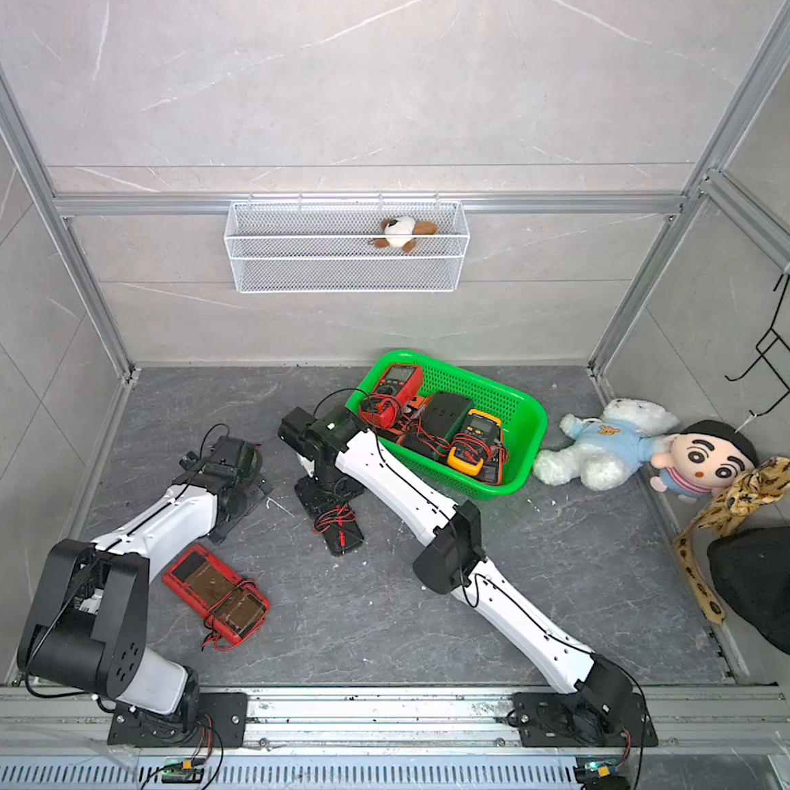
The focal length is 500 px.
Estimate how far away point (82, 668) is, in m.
0.438
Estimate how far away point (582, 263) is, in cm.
104.9
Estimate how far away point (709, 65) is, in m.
0.779
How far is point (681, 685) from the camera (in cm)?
79.0
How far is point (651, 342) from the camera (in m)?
1.064
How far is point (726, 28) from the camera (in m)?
0.742
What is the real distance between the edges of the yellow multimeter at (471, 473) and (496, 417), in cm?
13.4
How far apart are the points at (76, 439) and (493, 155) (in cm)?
98.7
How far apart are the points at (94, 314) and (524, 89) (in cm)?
94.4
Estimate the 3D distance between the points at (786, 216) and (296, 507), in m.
0.937
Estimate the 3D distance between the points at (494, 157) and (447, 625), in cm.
82.2
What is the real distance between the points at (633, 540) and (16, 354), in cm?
116.4
